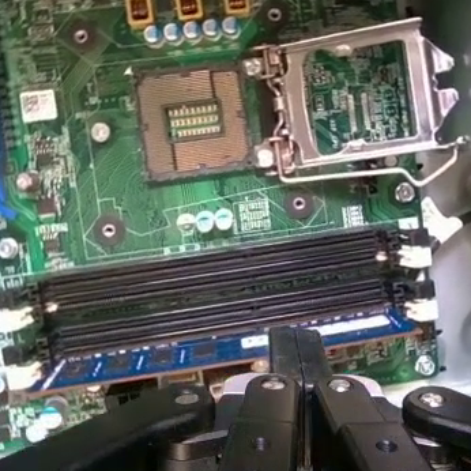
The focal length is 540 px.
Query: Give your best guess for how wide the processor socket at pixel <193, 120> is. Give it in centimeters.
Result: 4.0 cm
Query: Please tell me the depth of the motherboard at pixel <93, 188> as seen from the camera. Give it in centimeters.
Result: 20.8 cm
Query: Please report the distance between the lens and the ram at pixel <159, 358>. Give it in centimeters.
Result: 18.9 cm
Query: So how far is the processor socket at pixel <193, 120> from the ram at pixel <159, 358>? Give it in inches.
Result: 3.5 in
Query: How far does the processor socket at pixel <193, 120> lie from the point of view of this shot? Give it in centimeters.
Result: 21.0 cm
